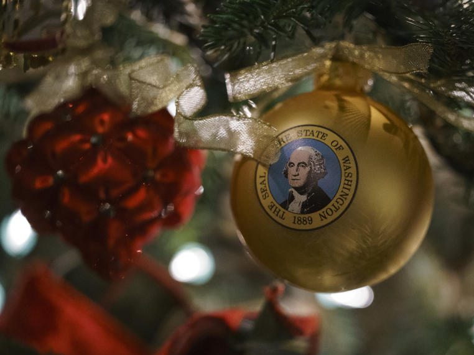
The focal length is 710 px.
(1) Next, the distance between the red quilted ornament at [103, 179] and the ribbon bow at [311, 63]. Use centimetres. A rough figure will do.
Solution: 9
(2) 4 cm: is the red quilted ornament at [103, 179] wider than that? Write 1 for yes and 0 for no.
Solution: 1
